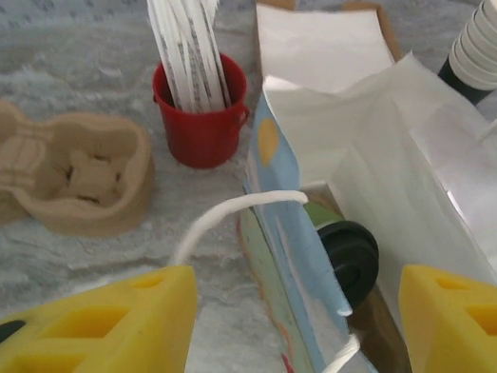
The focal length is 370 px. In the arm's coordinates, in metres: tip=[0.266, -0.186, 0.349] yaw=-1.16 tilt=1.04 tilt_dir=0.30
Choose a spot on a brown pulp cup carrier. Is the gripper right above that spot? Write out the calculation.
Brown pulp cup carrier: pixel (70, 167)
Spot straight below the gripper: (237, 362)
Gap right in the picture ≈ -0.185 m
Gap up in the picture ≈ 0.164 m
Picture right, in the arm's axes = (cos(yaw), sin(yaw)) = (cos(-1.16), sin(-1.16)) = (0.399, -0.917)
Picture up, in the arm's axes = (-sin(yaw), cos(yaw)) = (0.917, 0.399)
Move = gap right * picture right + gap up * picture up = -0.185 * (0.399, -0.917) + 0.164 * (0.917, 0.399) = (0.077, 0.235) m
New position = tip + move = (0.266, -0.186) + (0.077, 0.235) = (0.343, 0.049) m
Length of the move = sqrt(0.077^2 + 0.235^2) = 0.247 m
Lined up (within 0.02 m)? 0.247 >= 0.02, so no
